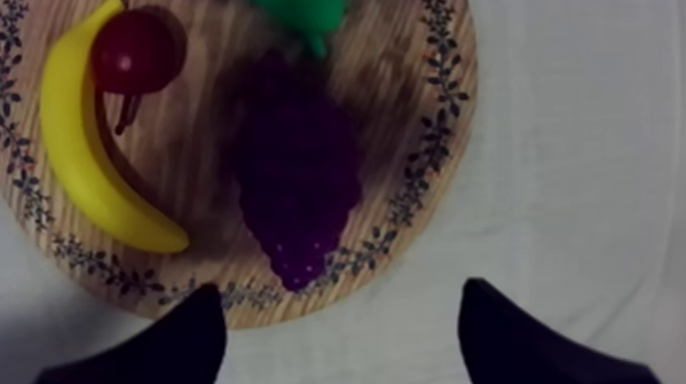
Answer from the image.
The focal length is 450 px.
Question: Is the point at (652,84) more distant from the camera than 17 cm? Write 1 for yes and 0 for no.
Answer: 1

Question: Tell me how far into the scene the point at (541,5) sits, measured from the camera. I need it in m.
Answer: Maybe 0.259 m.

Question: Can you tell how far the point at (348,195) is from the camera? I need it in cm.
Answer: Depth: 22.3 cm.

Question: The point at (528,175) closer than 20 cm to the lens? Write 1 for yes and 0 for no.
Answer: 0

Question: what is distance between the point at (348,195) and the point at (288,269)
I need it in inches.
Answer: Estimated: 2.2 in.

